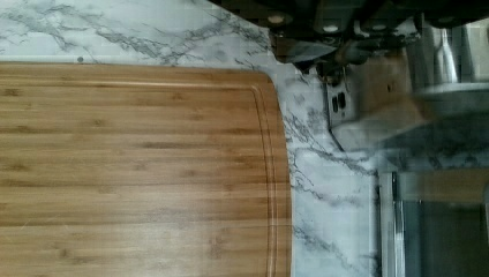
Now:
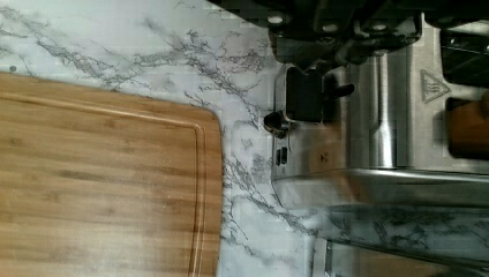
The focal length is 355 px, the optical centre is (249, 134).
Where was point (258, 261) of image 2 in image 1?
[326, 203]
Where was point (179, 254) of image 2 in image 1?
[257, 203]
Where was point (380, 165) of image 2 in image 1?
[446, 81]
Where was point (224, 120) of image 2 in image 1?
[275, 80]
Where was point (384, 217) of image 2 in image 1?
[438, 150]
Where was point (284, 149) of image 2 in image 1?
[340, 95]
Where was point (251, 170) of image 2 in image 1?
[308, 123]
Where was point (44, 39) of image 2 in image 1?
[102, 29]
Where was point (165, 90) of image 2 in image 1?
[217, 60]
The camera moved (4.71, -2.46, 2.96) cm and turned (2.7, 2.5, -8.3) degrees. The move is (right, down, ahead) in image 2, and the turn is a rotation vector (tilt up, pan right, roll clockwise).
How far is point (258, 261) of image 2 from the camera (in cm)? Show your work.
Same point in image 1: (326, 203)
Lens distortion: small
With the camera's turn undone = (326, 203) rotated by (-2.7, -2.5, 8.3) degrees = (299, 229)
Disparity in x = 299 - 258 = 41 px
Pixels from centre = 299 - 249 = 50 px
Depth = (focal length × move right - pixels from centre × move ahead) / disparity = (355 × 4.71 - 50 × 2.96) / 41 = (1672.05 - 148) / 41 = 1524.05 / 41 = 37.2 cm
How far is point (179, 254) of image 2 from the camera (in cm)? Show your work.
Same point in image 1: (257, 203)
Lens distortion: small
With the camera's turn undone = (257, 203) rotated by (-2.7, -2.5, 8.3) degrees = (230, 220)
Disparity in x = 230 - 179 = 51 px
Pixels from centre = 230 - 249 = -19 px
Depth = (focal length × move right - pixels from centre × move ahead) / disparity = (355 × 4.71 - (-19) × 2.96) / 51 = (1672.05 - (-56.24)) / 51 = 1728.29 / 51 = 33.9 cm
